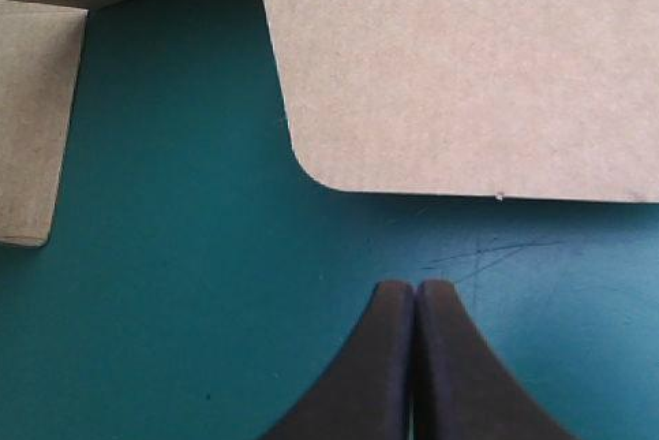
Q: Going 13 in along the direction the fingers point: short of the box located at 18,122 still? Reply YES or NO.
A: NO.
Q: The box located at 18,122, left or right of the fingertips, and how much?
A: 0.165 m to the left.
